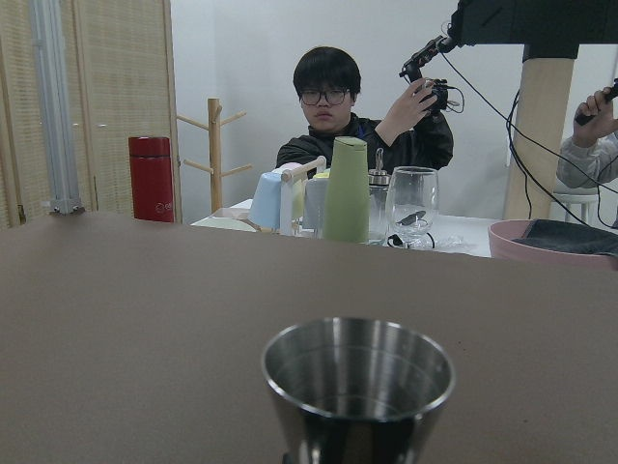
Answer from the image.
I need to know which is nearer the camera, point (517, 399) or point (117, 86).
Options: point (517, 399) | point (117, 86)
point (517, 399)
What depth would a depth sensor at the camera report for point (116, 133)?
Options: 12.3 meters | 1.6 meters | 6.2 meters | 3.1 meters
1.6 meters
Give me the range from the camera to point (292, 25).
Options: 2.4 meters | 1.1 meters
2.4 meters
